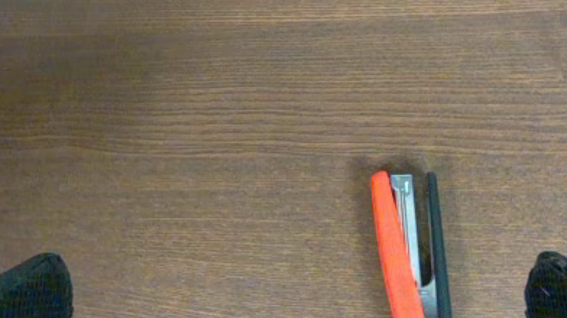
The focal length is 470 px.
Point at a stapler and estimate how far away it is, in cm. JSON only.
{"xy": [420, 297], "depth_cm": 26.5}
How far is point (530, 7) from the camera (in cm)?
33.3
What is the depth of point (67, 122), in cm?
36.8
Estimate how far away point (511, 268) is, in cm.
27.7
